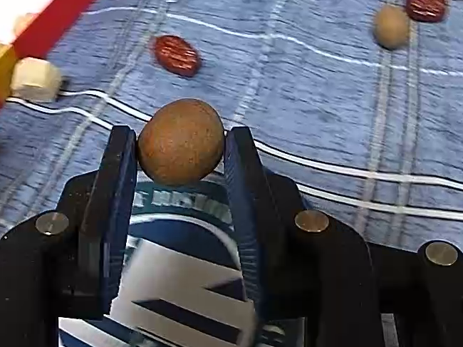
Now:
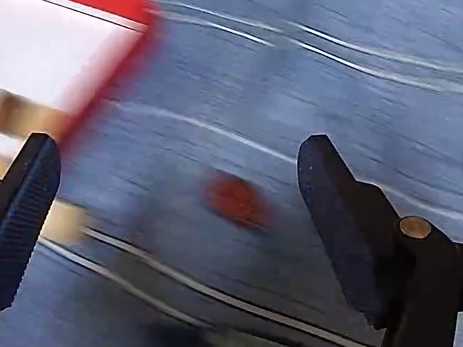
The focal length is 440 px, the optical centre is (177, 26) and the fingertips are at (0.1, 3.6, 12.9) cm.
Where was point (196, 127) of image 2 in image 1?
[146, 13]
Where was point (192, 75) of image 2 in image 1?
out of view
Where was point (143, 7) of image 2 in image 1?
out of view
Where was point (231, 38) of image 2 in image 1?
out of view
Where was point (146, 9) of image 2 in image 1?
out of view
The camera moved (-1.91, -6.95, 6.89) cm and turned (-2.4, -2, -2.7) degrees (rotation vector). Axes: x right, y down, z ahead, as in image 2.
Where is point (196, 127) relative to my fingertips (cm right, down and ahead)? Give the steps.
Same point in image 1: (146, 13)
Lens distortion: small
Corrected for the turn = (146, 13) rotated by (2.4, 2, 2.7) degrees = (162, -7)
Parallax in y = -7 - 127 = -134 px
Pixels from centre = -7 - 26 = -33 px
Depth = (focal length · move down - pixels from centre · move ahead) / parallax = (440 · (-6.95) - (-33) · 6.89) / (-134) = (-3058 - (-227.37)) / (-134) = -2830.63 / (-134) = 21.1 cm
Right of the camera = (x - centre x) · depth / focal length = (196 - 177) · 21.1 / 440 = 0.9 cm
Down from the camera = (y - centre y) · depth / focal length = (127 - 26) · 21.1 / 440 = 4.8 cm
Offset = (right, down, depth) - fingertips = (0.9, 4.8, 21.1) - (0.1, 3.6, 12.9) = (0.8, 1.2, 8.2) cm
Would the fingertips close on that exact spot? no
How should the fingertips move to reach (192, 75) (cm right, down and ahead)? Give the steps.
Same point in image 1: out of view, so can't triangulate
Estimated depth ≈ 24.0 cm
Right of the camera = (x - centre x) · depth / focal length = (192 - 177) · 24.0 / 440 = 0.8 cm
Down from the camera = (y - centre y) · depth / focal length = (75 - 26) · 24.0 / 440 = 2.7 cm
Offset = (right, down, depth) - fingertips = (0.8, 2.7, 24.0) - (0.1, 3.6, 12.9) = (0.7, -0.9, 11.1) cm
Would the fingertips close on that exact spot? no
